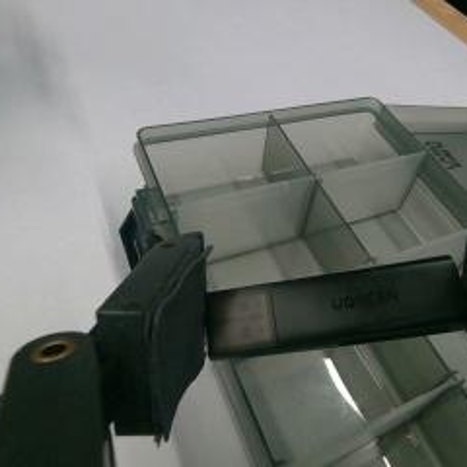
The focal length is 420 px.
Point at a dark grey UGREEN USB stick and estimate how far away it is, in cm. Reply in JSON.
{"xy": [401, 300], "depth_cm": 8.5}
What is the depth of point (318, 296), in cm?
8.6
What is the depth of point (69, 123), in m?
0.24
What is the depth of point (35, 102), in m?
0.25
